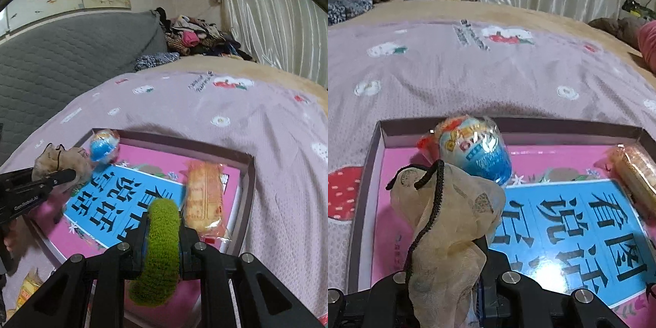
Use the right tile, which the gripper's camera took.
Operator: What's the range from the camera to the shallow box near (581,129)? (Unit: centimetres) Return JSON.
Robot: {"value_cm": 23.7}
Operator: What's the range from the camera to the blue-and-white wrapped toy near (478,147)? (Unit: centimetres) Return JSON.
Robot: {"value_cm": 15.3}
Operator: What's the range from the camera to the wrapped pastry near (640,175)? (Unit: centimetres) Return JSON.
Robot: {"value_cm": 19.5}
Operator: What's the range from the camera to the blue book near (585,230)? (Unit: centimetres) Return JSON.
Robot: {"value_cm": 17.2}
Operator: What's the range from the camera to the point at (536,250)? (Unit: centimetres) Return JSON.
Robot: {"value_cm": 15.5}
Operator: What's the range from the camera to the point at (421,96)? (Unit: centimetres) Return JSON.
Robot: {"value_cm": 25.2}
